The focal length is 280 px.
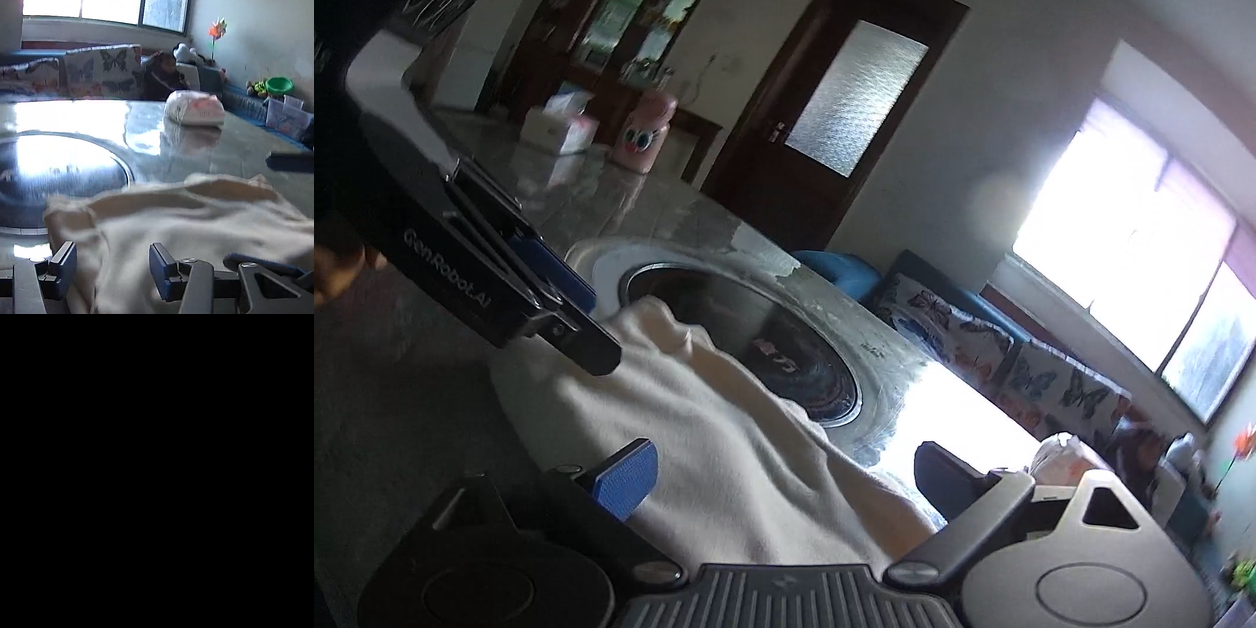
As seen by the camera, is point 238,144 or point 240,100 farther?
point 240,100

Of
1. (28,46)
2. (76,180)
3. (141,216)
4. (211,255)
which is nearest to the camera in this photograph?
(211,255)

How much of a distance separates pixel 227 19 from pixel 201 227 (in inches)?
118.30

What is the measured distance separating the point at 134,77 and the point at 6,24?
105.3 centimetres

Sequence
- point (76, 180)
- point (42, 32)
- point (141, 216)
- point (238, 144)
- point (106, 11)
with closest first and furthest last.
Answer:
point (141, 216) → point (76, 180) → point (238, 144) → point (42, 32) → point (106, 11)

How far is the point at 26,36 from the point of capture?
216.3cm

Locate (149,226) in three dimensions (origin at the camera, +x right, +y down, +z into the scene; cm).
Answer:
(-0.5, 5.4, 21.0)

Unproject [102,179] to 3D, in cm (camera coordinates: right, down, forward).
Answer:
(-6.4, 2.7, 31.9)

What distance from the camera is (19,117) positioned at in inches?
18.72

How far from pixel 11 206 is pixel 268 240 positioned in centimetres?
24.4

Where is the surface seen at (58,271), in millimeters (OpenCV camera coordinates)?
(-39, 47, 100)

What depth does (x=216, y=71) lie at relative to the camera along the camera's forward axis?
2.657 meters

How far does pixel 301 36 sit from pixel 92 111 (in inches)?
89.27

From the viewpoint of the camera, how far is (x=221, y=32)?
8.336 feet

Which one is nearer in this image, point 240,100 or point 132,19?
point 240,100

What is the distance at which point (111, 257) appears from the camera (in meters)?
0.166

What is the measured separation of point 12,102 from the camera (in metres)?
1.419

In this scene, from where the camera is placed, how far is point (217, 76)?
265.5 cm

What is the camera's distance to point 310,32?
1.939 m

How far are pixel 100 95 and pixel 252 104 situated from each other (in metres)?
1.332

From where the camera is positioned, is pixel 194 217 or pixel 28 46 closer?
pixel 194 217

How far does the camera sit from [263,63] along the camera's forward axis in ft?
7.877

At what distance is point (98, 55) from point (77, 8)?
1.075m
